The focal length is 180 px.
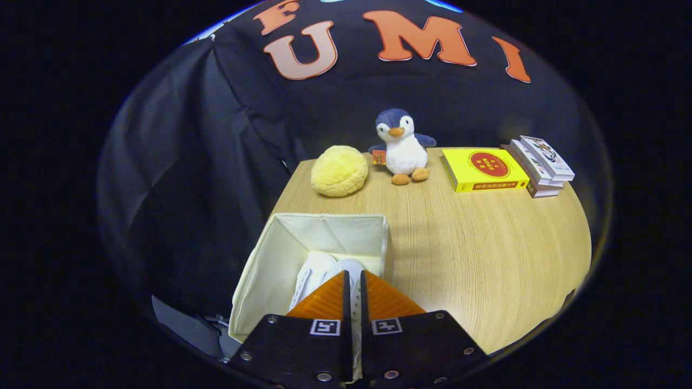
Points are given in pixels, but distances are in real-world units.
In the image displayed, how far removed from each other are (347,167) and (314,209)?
0.558 ft

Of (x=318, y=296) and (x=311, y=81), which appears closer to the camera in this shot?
(x=318, y=296)

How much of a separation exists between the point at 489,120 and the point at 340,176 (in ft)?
2.034

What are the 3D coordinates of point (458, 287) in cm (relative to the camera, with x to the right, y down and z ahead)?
(20.3, 18.7, 25.4)

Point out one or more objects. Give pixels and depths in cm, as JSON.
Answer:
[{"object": "open storage box", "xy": [281, 254], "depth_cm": 27.9}, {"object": "yellow book", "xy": [484, 168], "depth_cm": 39.8}, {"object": "plush penguin", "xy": [401, 147], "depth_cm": 43.2}, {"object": "yellow round cushion", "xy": [339, 170], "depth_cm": 43.6}, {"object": "worktop", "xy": [476, 259], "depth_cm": 28.2}]

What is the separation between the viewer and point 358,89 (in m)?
0.540

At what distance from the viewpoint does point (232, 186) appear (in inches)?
28.54

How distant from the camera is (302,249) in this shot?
34.0cm

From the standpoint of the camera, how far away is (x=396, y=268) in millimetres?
321

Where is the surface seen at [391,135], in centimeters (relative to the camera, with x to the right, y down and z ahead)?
(9.9, -19.1, 40.8)

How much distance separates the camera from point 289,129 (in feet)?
2.653

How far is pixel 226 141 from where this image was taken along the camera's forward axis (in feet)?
2.118

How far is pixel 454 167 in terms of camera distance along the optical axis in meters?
0.429

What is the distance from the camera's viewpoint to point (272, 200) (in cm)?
92.5

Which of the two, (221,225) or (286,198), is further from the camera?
(221,225)

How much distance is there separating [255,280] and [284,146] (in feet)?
2.719

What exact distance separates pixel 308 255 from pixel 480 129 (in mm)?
759

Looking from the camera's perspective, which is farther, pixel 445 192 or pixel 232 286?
pixel 232 286
